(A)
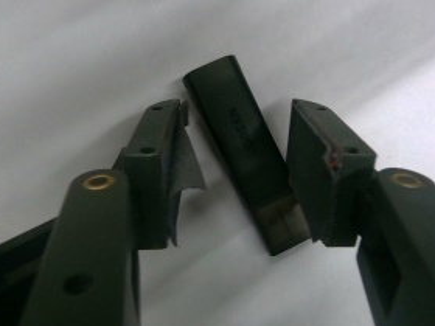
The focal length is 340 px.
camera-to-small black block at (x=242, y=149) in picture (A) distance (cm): 11
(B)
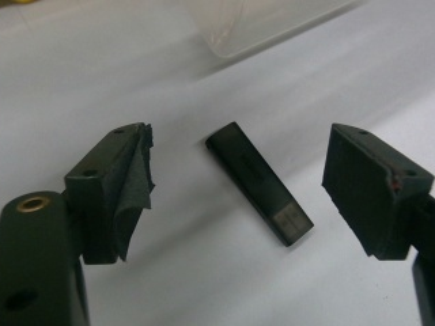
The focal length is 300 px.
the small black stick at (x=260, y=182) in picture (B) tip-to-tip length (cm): 6
